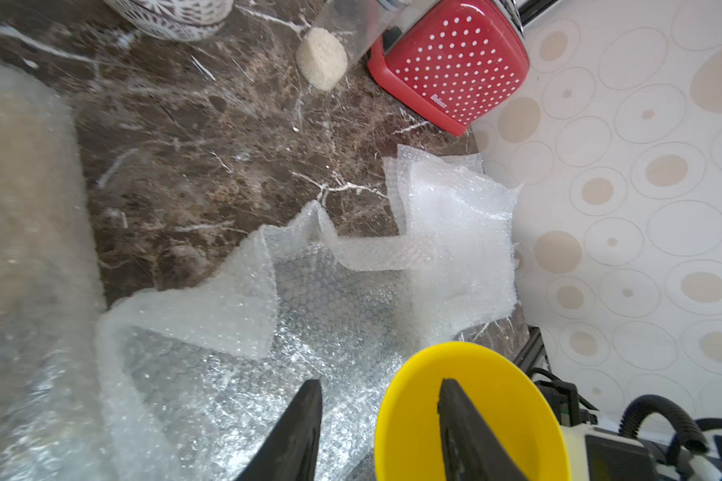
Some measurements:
Operator: The small white lattice bowl at <181, 21> should sit in the middle of the final image. Trimming is not allowed, only adding canvas: which side, right or left?
Robot: left
Operator: Between saying the small white lattice bowl at <181, 21> is on the photo's right and saying it is on the photo's left, which is accurate, the second or the first?
Robot: the second
